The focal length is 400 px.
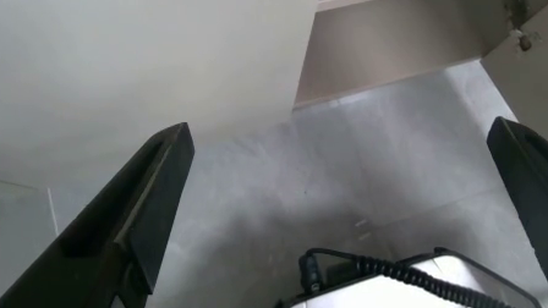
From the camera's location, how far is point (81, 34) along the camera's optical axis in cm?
28.6

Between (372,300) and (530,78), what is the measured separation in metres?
0.47

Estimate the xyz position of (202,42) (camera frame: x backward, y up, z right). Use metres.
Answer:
(-0.344, 0.095, -0.059)

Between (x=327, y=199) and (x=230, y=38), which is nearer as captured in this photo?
(x=230, y=38)

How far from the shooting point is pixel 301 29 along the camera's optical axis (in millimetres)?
377

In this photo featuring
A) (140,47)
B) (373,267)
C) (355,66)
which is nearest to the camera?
(140,47)

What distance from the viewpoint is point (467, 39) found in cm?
70.7

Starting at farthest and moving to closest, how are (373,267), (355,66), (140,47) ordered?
1. (355,66)
2. (373,267)
3. (140,47)

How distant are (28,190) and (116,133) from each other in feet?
0.73

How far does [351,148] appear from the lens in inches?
31.05

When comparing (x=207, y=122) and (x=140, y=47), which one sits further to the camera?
(x=207, y=122)

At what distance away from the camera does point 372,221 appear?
0.76 m

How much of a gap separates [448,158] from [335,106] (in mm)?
258

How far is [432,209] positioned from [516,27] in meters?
0.36

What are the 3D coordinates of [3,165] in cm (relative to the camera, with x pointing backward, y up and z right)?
(-48.9, -1.3, -31.0)

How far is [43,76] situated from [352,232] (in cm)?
57.6

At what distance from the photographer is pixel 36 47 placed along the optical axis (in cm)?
28.6

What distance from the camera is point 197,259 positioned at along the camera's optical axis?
72.0 centimetres

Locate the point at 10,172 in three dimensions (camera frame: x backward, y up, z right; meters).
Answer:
(-0.519, -0.023, -0.321)

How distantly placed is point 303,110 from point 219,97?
34.5 centimetres

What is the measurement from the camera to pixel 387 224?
757 mm

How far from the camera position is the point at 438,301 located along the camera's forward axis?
48.3cm

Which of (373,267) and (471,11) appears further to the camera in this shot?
(471,11)
